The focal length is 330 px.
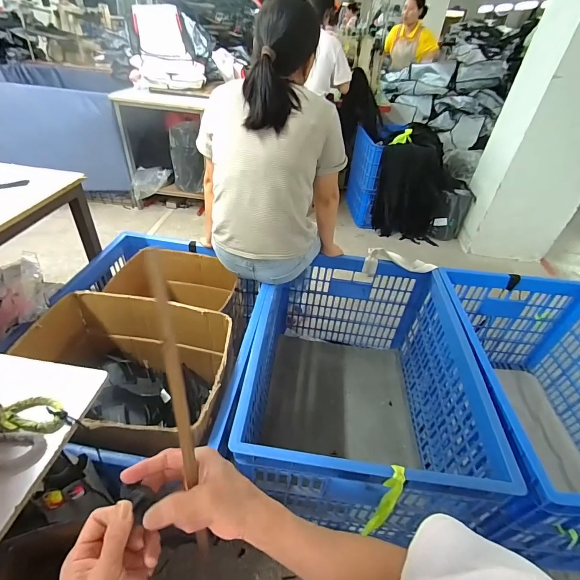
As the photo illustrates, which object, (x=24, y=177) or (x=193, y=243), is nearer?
(x=24, y=177)

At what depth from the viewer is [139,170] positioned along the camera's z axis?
225.8 centimetres

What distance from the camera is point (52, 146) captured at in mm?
2191

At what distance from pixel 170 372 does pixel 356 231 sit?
1791 mm

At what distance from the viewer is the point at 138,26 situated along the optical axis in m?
2.19

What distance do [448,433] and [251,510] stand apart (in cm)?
87.6

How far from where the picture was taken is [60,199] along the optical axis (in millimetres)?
968

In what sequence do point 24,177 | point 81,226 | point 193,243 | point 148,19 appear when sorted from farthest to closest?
point 148,19 → point 193,243 → point 81,226 → point 24,177

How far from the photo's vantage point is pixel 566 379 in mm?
1350

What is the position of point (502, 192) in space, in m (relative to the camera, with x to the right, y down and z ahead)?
(1.245, -0.574, 1.931)

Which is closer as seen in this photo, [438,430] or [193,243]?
[438,430]

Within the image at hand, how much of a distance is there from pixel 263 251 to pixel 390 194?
1.47m

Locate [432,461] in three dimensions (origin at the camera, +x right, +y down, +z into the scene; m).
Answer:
(0.456, 0.550, 1.053)

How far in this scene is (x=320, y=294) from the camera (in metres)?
1.43

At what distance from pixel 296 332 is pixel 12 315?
3.366 feet

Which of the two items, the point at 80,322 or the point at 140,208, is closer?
the point at 80,322

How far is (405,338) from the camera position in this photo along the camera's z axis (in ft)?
4.71

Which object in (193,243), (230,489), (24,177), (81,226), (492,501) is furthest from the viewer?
(193,243)

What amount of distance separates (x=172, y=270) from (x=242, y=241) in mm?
393

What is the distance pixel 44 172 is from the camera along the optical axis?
1.01m

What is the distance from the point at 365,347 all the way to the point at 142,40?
2.44 metres

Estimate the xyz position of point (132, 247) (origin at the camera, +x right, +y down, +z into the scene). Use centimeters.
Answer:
(-61.7, -16.6, 129.2)

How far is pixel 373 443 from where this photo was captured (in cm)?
114.9
